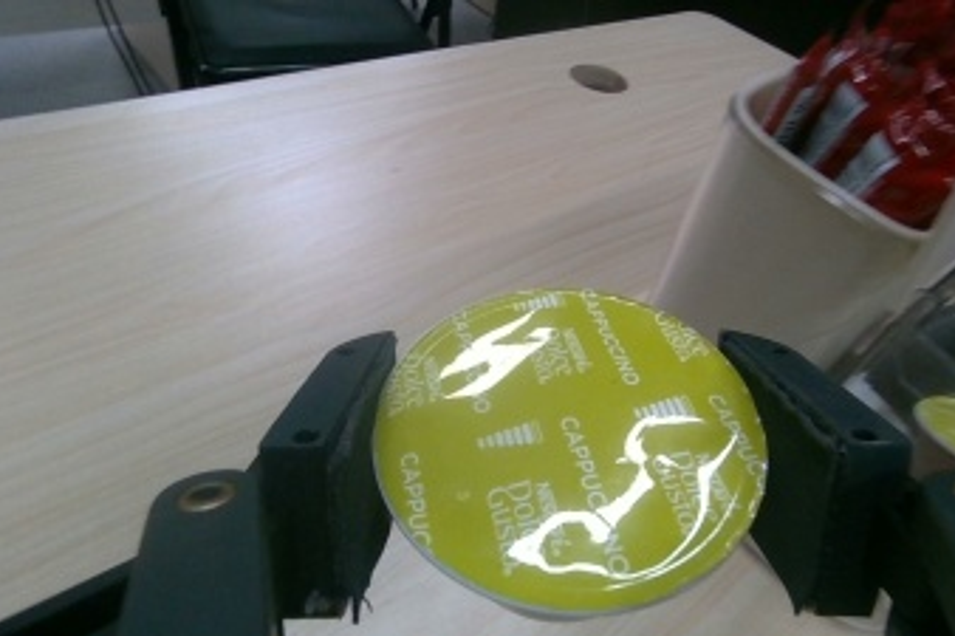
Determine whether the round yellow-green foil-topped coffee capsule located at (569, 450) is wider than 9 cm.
no

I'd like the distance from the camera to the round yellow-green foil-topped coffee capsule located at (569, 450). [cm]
about 7.8 cm

